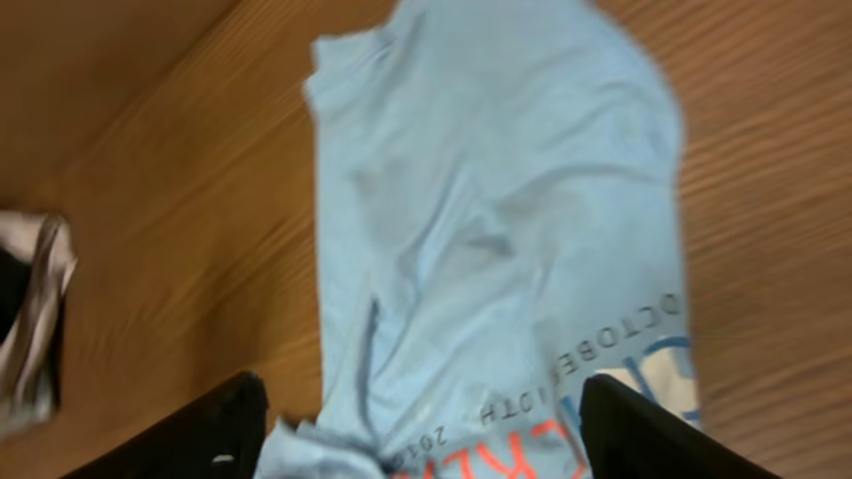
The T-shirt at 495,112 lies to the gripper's right.
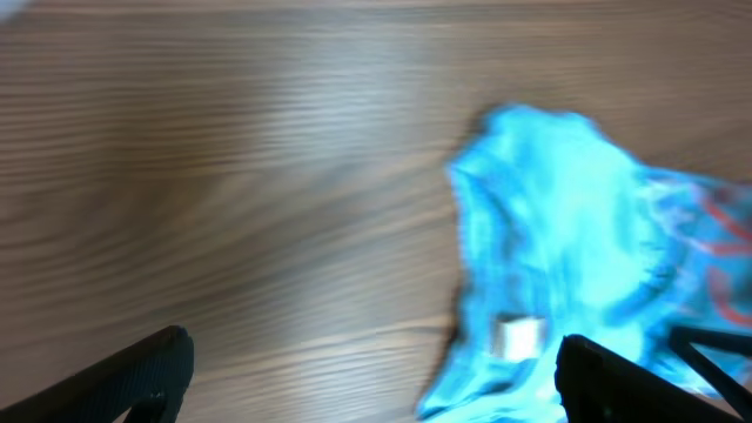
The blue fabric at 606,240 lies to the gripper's right.
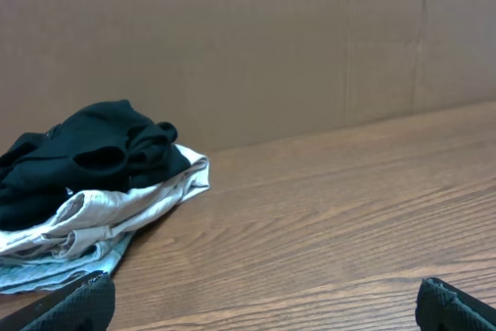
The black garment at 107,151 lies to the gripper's left.
